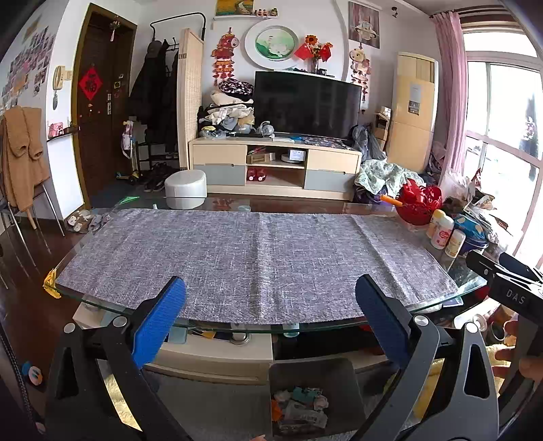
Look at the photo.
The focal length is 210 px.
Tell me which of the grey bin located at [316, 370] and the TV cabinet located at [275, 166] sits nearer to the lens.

grey bin

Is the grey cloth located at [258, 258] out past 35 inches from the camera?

No

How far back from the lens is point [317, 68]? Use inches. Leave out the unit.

67.0

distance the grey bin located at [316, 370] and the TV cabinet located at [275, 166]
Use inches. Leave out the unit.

61.9

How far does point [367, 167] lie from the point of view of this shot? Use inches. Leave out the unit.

69.0

